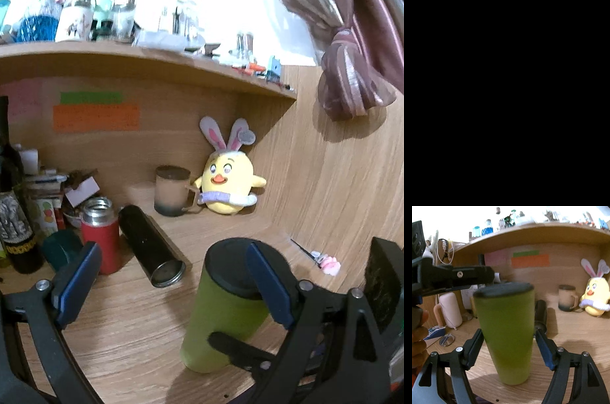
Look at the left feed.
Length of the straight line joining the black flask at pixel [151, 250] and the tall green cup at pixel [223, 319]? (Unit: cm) 21.7 cm.
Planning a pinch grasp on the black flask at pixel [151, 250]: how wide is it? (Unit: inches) 2.4 in.
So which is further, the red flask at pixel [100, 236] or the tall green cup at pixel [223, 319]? The red flask.
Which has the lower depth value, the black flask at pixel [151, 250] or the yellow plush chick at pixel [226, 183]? The black flask.
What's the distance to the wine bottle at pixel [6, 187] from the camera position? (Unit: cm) 21.5 cm.
